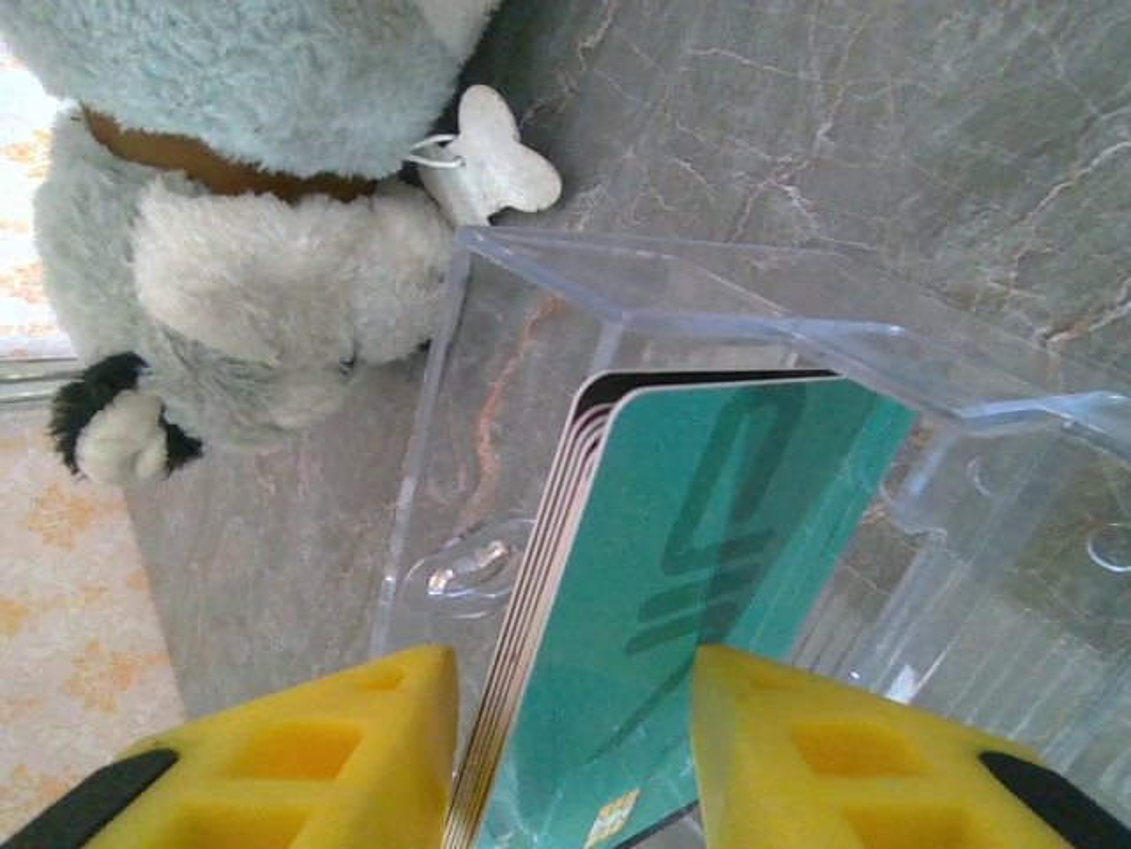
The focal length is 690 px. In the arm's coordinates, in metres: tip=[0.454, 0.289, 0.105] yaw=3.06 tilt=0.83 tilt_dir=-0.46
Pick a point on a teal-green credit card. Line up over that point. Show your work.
Teal-green credit card: pixel (725, 499)
Spot straight below the gripper: (575, 678)
Gap right in the picture ≈ 0.014 m
Gap up in the picture ≈ 0.025 m
Picture right, in the arm's axes = (cos(yaw), sin(yaw)) = (cos(3.06), sin(3.06)) = (-0.997, 0.082)
Picture up, in the arm's axes = (-sin(yaw), cos(yaw)) = (-0.082, -0.997)
Move = gap right × picture right + gap up × picture up = 0.014 × (-0.997, 0.082) + 0.025 × (-0.082, -0.997) = (-0.016, -0.024) m
Target = tip + move = (0.454, 0.289) + (-0.016, -0.024) = (0.438, 0.265) m
Length of the move = √((-0.016)² + (-0.024)²) = 0.029 m
Lined up to begin with (within 0.02 m)? 0.029 ≥ 0.02, so no
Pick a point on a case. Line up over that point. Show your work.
Case: pixel (976, 602)
Spot straight below the gripper: (575, 678)
Gap right in the picture ≈ 0.028 m
Gap up in the picture ≈ -0.008 m, ignoring height (the point only appears above the landing spot because of the viewpoint)
Picture right, in the arm's axes = (cos(yaw), sin(yaw)) = (cos(3.06), sin(3.06)) = (-0.997, 0.082)
Picture up, in the arm's axes = (-sin(yaw), cos(yaw)) = (-0.082, -0.997)
Move = gap right × picture right + gap up × picture up = 0.028 × (-0.997, 0.082) + (-0.008) × (-0.082, -0.997) = (-0.027, 0.010) m
Target = tip + move = (0.454, 0.289) + (-0.027, 0.010) = (0.427, 0.299) m
Length of the move = √((-0.027)² + 0.010²) = 0.029 m
Lined up to begin with (within 0.02 m)? 0.029 ≥ 0.02, so no
